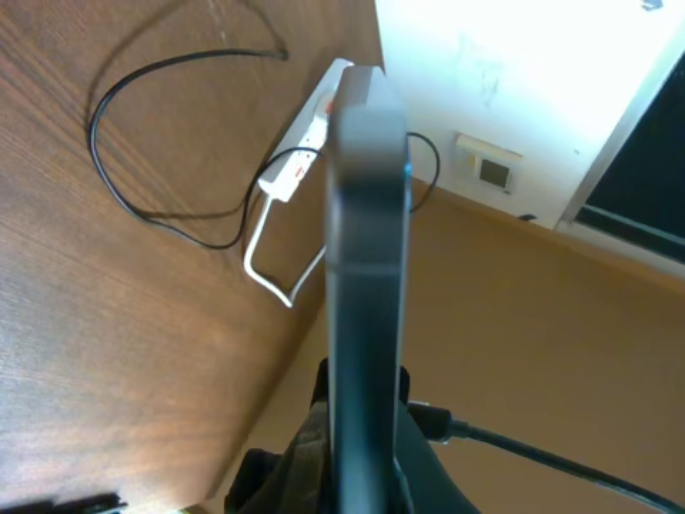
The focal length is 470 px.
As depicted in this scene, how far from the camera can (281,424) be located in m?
0.95

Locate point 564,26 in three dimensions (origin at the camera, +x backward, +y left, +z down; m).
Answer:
(-0.524, -0.258, -0.268)

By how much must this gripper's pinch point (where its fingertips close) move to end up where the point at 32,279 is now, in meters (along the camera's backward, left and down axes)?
(-0.270, 0.242, -0.017)

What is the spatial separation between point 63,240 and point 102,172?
0.06 m

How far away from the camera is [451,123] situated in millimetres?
808

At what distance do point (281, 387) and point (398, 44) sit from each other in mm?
685

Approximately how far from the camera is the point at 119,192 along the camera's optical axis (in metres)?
0.40

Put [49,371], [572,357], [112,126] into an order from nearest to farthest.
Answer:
1. [112,126]
2. [49,371]
3. [572,357]

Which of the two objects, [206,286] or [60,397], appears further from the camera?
[206,286]

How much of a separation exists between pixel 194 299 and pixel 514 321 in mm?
612

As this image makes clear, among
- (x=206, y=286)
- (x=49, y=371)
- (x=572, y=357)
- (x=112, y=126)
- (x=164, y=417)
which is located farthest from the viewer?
(x=572, y=357)

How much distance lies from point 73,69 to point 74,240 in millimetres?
135

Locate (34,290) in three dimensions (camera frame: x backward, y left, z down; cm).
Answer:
(-37.2, 24.1, 2.6)

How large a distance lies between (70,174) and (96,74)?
0.251ft

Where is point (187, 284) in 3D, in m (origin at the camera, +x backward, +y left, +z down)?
(-0.547, 0.179, 0.032)

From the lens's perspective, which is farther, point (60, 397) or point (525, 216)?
point (525, 216)

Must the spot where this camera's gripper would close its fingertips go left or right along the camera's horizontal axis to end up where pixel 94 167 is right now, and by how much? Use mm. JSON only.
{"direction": "left", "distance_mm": 198}

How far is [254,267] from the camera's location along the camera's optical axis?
0.67 meters

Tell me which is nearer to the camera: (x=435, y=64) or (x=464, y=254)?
(x=435, y=64)

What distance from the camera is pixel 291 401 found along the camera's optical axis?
95.5cm

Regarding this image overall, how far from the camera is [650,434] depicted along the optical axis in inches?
30.29

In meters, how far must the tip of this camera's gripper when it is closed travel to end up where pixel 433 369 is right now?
0.83

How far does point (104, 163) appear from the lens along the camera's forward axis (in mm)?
379

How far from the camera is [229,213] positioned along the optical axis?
1.832 ft

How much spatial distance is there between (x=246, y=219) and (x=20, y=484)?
354 millimetres

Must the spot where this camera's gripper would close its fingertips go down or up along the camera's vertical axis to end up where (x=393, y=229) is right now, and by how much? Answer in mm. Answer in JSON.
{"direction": "up", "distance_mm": 37}

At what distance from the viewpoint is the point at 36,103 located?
1.029 feet
